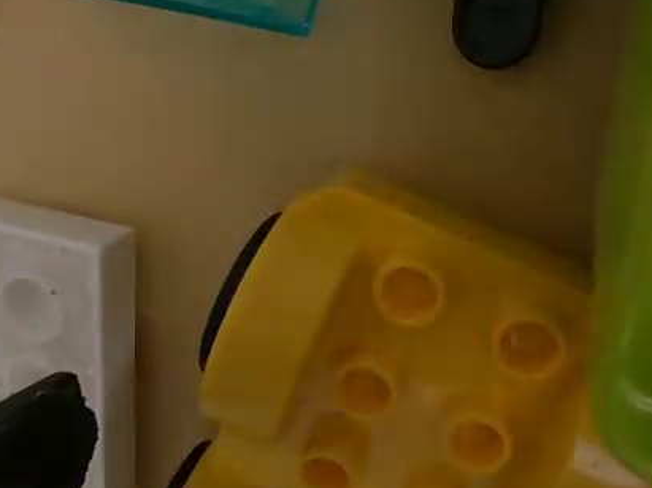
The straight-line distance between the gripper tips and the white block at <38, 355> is 0.064 meters.
